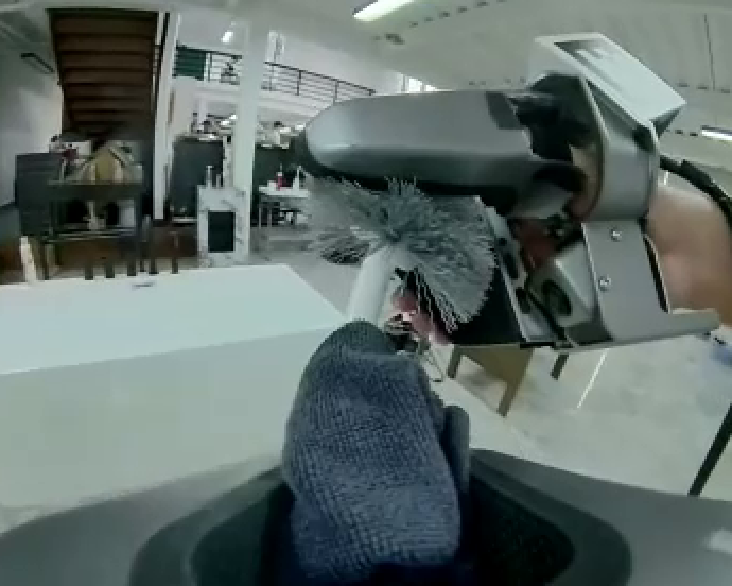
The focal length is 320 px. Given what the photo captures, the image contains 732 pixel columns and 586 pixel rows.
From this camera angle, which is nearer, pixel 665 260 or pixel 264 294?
pixel 665 260

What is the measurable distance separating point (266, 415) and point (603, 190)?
1.269 meters

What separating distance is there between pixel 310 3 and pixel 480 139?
3.991 metres

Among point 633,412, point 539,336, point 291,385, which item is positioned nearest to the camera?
point 539,336

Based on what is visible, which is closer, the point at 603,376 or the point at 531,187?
the point at 531,187

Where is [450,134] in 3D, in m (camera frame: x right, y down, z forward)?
(0.028, -0.053, 0.097)

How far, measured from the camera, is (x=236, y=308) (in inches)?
46.60

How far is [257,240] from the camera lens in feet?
11.860

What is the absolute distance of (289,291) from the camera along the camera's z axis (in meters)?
1.393

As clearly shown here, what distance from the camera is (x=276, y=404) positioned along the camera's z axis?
3.841 ft

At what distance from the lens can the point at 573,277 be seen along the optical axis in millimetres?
111

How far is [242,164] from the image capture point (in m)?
3.117

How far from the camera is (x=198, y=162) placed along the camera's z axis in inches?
121.03

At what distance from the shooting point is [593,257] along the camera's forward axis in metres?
0.107

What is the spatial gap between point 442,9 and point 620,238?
3832 mm

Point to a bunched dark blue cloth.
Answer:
(374,478)

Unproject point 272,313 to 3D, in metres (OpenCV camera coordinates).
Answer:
(-0.355, 0.076, 1.194)

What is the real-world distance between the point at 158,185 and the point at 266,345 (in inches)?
118.63
